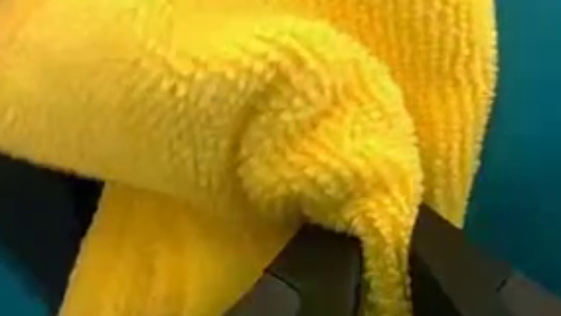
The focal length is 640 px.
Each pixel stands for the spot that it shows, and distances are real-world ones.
The segment joining point [421, 222] and point [315, 214] has a length of 1.5 centimeters.
Looking through the camera, point [315, 214] is about 8.5 centimeters away.
Point [421, 222] is at a depth of 8.8 centimeters.
The photo places point [214, 85] at a depth of 8.9 centimeters.
The camera sees point [398, 97] at a depth of 8.9 centimeters.
In camera coordinates, point [234, 24] has a depth of 9.2 centimeters.
Measured from the camera, point [328, 170] is 8.2 centimeters away.
In this image, the depth of point [240, 81] is roughly 8.8 centimeters.
